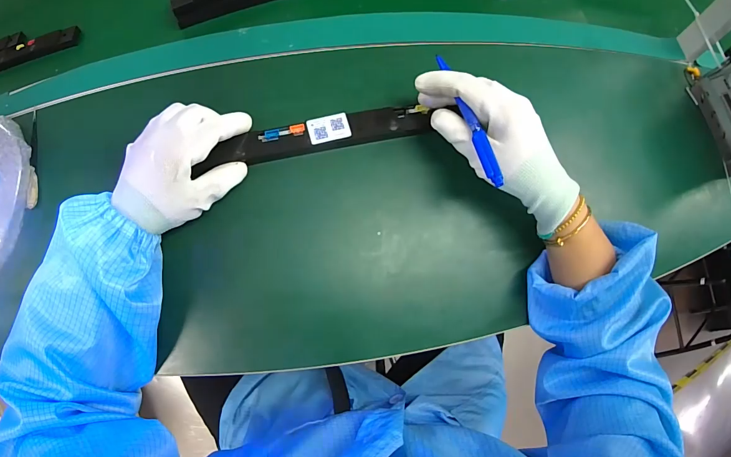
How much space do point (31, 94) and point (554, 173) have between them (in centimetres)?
57.0

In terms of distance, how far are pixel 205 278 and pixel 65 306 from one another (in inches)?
5.02

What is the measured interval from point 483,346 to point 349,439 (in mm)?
349

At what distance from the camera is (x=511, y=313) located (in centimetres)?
33.6

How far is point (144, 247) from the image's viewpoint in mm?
262

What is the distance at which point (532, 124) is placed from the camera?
0.283 m

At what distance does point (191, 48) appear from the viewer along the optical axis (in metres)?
0.340

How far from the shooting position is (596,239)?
0.290m

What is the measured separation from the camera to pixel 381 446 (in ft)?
0.795

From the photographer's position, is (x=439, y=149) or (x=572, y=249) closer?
(x=572, y=249)

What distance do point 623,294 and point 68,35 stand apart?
66.8 cm

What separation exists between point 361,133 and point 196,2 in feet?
0.775

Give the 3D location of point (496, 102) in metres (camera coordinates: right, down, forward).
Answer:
(0.103, -0.094, 0.271)

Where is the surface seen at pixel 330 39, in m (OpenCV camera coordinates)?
(-0.031, -0.190, 0.350)

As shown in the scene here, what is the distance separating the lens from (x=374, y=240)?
328 mm

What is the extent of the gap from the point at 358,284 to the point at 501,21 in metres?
0.335

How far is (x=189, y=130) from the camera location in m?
0.268

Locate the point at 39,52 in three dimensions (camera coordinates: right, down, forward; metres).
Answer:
(-0.413, -0.221, 0.314)

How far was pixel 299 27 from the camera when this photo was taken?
34.6cm
